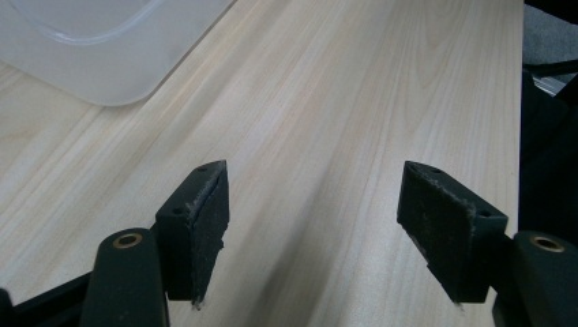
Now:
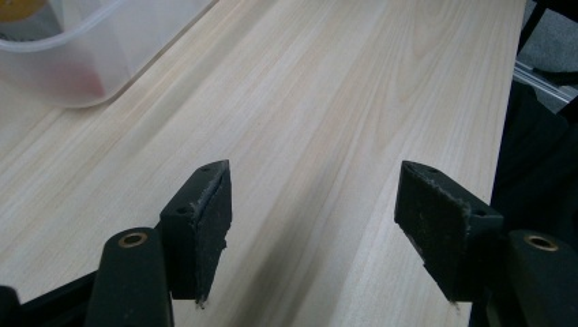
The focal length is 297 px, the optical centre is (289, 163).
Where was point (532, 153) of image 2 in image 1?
[538, 136]
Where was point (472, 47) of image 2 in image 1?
[481, 35]
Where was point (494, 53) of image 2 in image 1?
[502, 40]
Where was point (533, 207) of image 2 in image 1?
[546, 187]
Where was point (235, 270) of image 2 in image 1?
[288, 256]
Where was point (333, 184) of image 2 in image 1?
[371, 169]
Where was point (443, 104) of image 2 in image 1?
[462, 89]
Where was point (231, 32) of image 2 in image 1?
[254, 28]
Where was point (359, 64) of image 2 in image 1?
[379, 55]
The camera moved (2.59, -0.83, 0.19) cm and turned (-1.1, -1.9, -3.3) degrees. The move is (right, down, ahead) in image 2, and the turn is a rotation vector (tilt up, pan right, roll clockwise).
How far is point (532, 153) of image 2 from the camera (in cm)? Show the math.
In image 1: (538, 136)
Lens distortion: small
Without the rotation = (538, 136) rotated by (1.1, 1.9, 3.3) degrees = (557, 144)
Parallax in x = 557 − 532 = 25 px
Pixels from centre = 557 − 289 = 268 px
Depth = (focal length × move right − pixels from centre × move ahead) ÷ parallax = (297 × 2.59 − 268 × 0.19) ÷ 25 = (769.23 − 50.92) ÷ 25 = 718.31 ÷ 25 = 28.7 cm
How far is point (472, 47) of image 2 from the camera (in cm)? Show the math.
In image 1: (481, 35)
Lens distortion: small
Without the rotation = (481, 35) rotated by (1.1, 1.9, 3.3) degrees = (504, 37)
Parallax in x = 504 − 472 = 32 px
Pixels from centre = 504 − 289 = 215 px
Depth = (focal length × move right − pixels from centre × move ahead) ÷ parallax = (297 × 2.59 − 215 × 0.19) ÷ 32 = (769.23 − 40.85) ÷ 32 = 728.38 ÷ 32 = 22.8 cm
